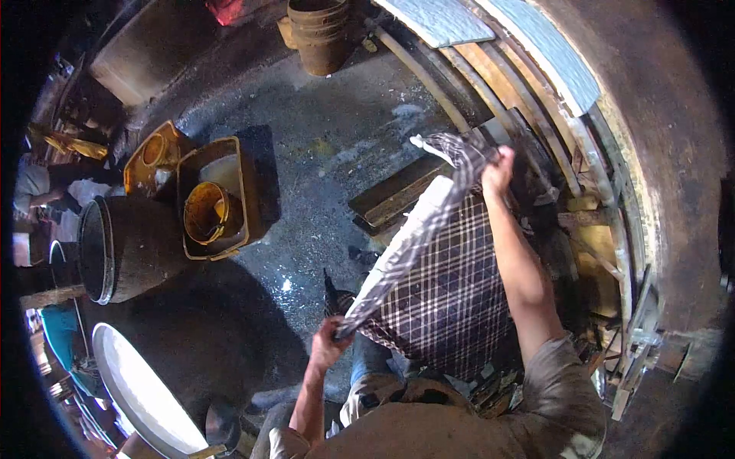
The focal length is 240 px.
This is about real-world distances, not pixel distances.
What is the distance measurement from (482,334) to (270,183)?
4.060 ft

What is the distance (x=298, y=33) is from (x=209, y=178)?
0.92 metres

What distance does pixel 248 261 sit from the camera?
3.897 ft

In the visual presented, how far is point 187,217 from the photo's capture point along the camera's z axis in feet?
2.71

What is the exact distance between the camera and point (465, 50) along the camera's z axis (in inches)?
44.24

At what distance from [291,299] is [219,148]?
964mm

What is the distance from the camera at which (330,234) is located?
1.25 meters

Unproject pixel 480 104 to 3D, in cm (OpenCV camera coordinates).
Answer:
(72.7, -88.1, 134.5)

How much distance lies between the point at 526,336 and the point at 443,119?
1.36 meters

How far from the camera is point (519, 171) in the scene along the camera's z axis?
1.06m

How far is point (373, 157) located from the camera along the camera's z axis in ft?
4.20

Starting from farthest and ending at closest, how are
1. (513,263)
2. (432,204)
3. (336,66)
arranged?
(336,66)
(432,204)
(513,263)

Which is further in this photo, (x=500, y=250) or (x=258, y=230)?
(x=258, y=230)

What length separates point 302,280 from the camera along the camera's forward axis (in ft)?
4.04

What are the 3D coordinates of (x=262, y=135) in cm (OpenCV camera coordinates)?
(-65.8, -56.1, 117.5)

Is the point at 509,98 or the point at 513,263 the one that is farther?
the point at 509,98

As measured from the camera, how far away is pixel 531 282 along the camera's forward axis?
31.5 centimetres

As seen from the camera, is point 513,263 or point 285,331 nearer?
point 513,263

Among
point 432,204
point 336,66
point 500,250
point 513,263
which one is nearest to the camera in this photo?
point 513,263

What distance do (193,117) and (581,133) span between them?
2077mm

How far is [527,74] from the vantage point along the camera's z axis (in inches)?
36.74

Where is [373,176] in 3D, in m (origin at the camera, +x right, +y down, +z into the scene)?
(-0.011, -0.306, 1.280)

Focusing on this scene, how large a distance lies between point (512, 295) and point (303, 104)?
142.1cm
